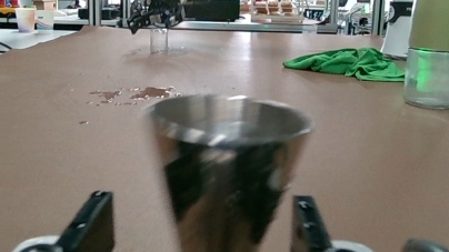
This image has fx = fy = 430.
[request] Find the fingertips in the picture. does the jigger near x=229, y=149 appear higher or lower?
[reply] higher
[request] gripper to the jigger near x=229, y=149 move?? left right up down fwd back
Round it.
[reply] 1 centimeter right, 4 centimeters up and 4 centimeters back
